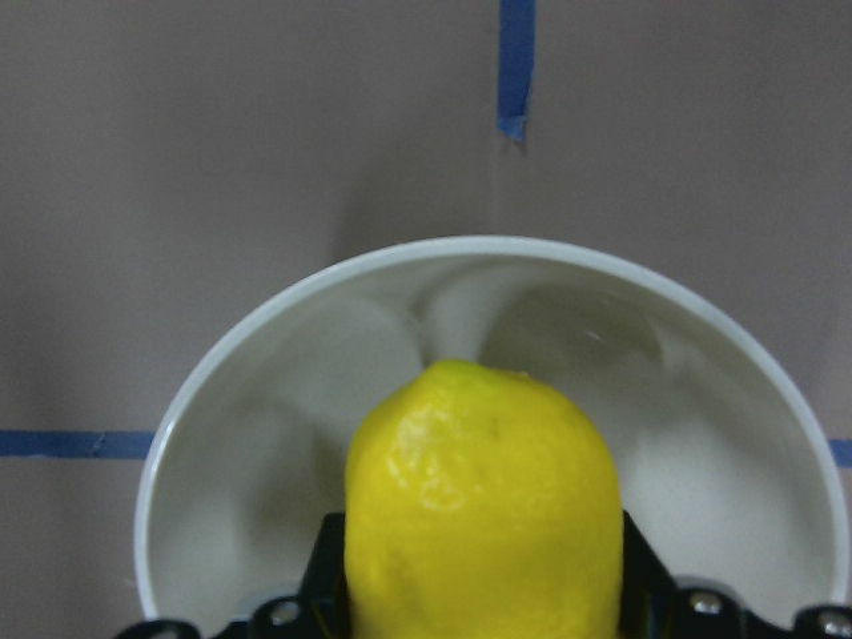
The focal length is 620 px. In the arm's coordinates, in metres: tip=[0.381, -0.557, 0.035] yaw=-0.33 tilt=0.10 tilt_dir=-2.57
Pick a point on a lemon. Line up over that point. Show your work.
Lemon: pixel (483, 505)
Going straight down, the gripper lands at: (474, 542)
Gap right in the picture ≈ 0.002 m
Gap up in the picture ≈ 0.024 m
Picture right, in the arm's axes = (cos(yaw), sin(yaw)) = (cos(-0.33), sin(-0.33)) = (0.946, -0.324)
Picture up, in the arm's axes = (-sin(yaw), cos(yaw)) = (0.324, 0.946)
Move = gap right × picture right + gap up × picture up = 0.002 × (0.946, -0.324) + 0.024 × (0.324, 0.946) = (0.010, 0.022) m
Goal = tip + move = (0.381, -0.557) + (0.010, 0.022) = (0.391, -0.535) m
Length of the move = √(0.010² + 0.022²) = 0.024 m
Already lined up (within 0.02 m)? 0.024 ≥ 0.02, so no
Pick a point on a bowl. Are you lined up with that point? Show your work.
Bowl: pixel (728, 473)
Going straight down, the gripper lands at: (474, 542)
Gap right in the picture ≈ 0.073 m
Gap up in the picture ≈ 0.008 m
Picture right, in the arm's axes = (cos(yaw), sin(yaw)) = (cos(-0.33), sin(-0.33)) = (0.946, -0.324)
Picture up, in the arm's axes = (-sin(yaw), cos(yaw)) = (0.324, 0.946)
Move = gap right × picture right + gap up × picture up = 0.073 × (0.946, -0.324) + 0.008 × (0.324, 0.946) = (0.072, -0.016) m
Goal = tip + move = (0.381, -0.557) + (0.072, -0.016) = (0.453, -0.573) m
Length of the move = √(0.072² + (-0.016)²) = 0.074 m
Lined up (within 0.02 m)? 0.074 ≥ 0.02, so no
